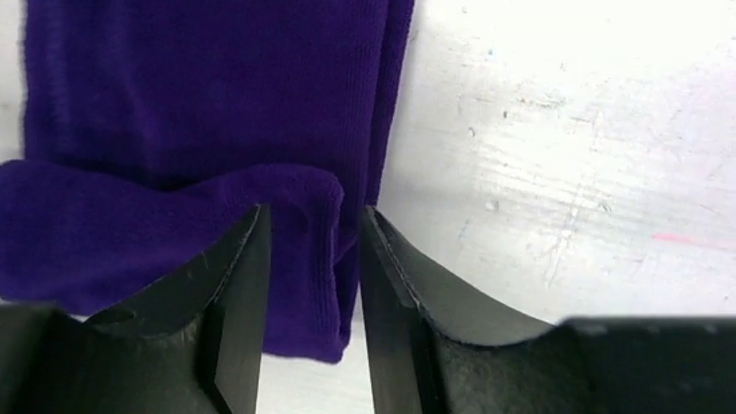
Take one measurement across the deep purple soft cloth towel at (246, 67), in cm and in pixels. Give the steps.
True size ≈ 15.2 cm
Opposite edges: (27, 24), (394, 97)
Size in pixels = sqrt((394 - 27)^2 + (97 - 24)^2) = 374 px
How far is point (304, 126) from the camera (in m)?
0.195
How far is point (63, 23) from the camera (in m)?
0.207
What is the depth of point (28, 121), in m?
0.225
